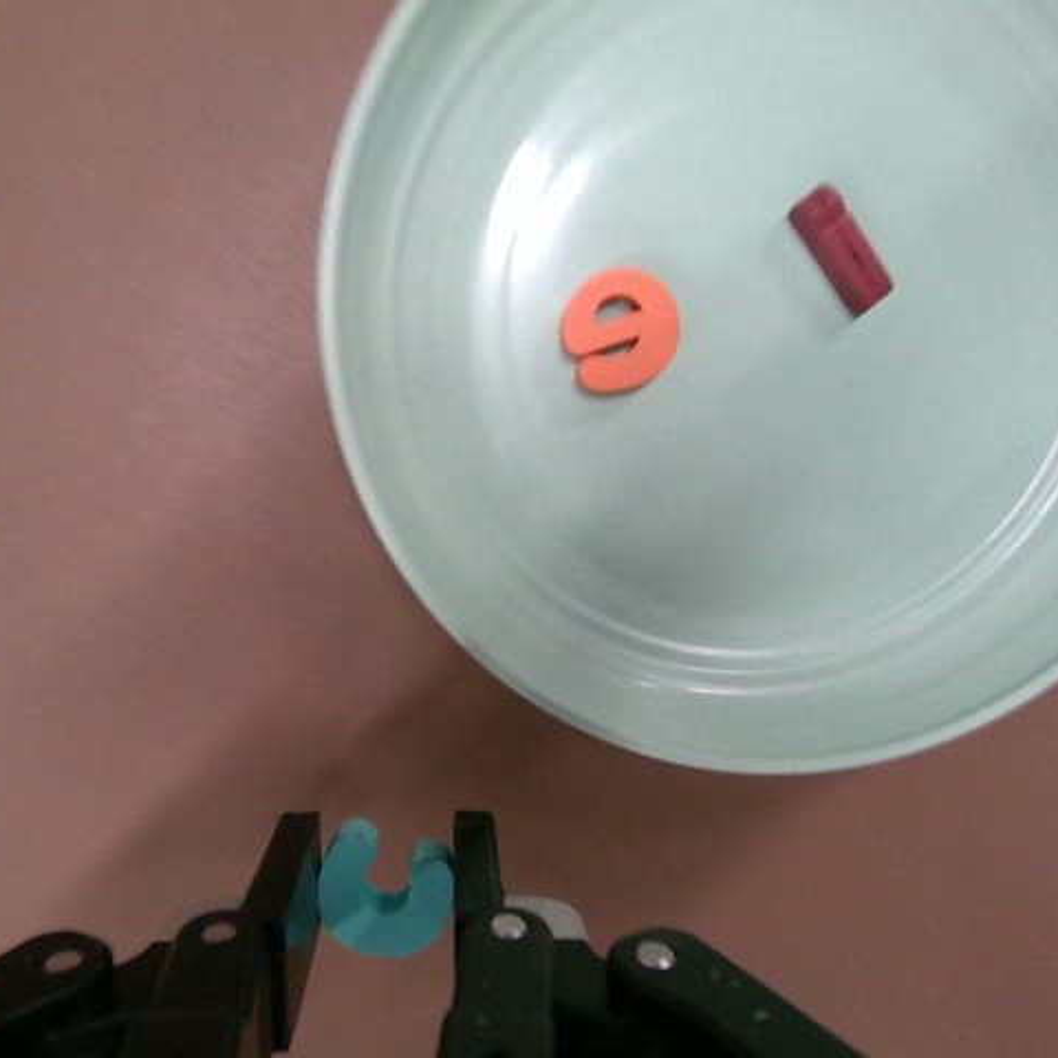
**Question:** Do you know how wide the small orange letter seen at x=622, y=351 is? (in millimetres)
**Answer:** Approx. 25mm

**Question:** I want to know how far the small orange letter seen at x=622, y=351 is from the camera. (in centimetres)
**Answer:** Approx. 18.9cm

